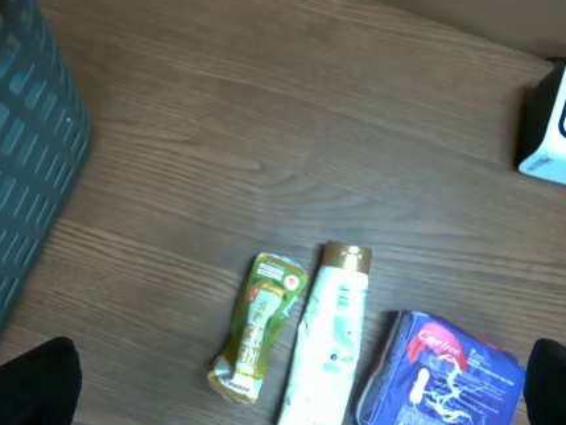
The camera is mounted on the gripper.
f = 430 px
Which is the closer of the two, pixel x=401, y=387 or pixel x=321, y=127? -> pixel x=401, y=387
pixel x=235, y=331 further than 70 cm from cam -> no
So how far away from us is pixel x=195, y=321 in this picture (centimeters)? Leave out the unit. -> 43.6
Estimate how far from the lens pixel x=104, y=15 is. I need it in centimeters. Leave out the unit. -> 50.1
